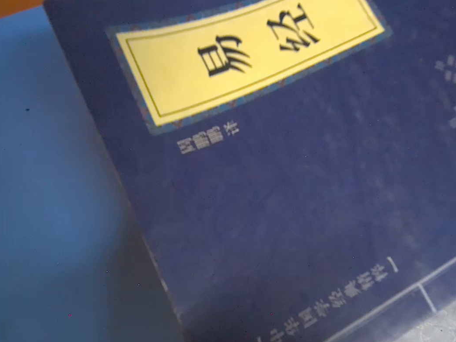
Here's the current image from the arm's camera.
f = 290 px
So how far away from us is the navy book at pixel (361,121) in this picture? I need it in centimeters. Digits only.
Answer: 10.4
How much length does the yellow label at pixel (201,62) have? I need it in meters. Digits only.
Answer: 0.093
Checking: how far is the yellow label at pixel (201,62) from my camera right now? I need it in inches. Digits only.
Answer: 4.1
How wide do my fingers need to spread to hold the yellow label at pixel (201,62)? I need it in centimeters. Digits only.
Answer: 3.2
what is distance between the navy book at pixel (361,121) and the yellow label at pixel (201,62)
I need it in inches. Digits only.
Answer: 2.4
